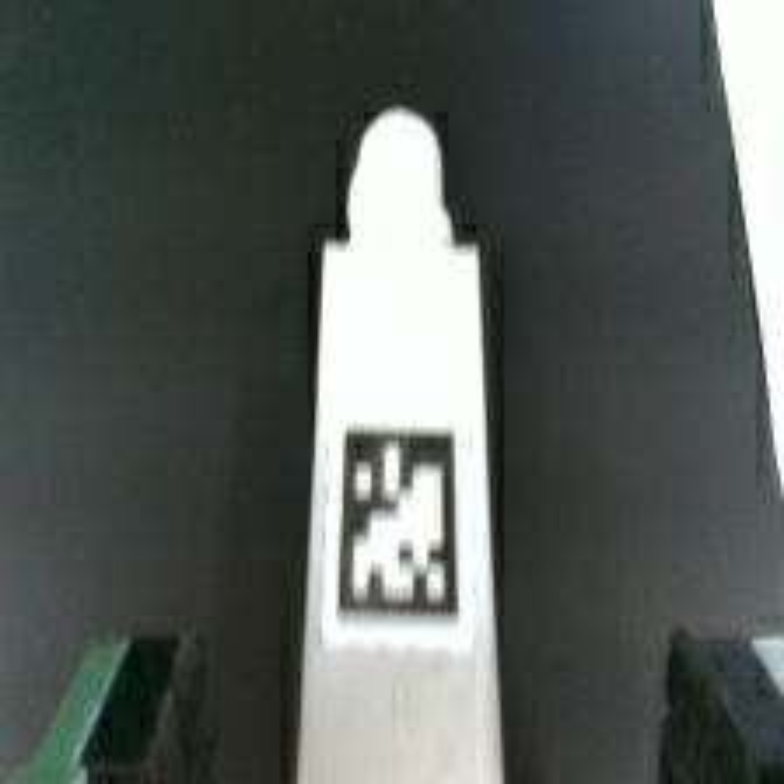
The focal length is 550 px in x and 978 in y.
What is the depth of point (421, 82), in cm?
16.1
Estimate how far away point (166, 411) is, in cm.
13.3
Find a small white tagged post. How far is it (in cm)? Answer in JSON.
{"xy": [400, 656], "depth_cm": 8.9}
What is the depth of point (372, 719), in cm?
8.7
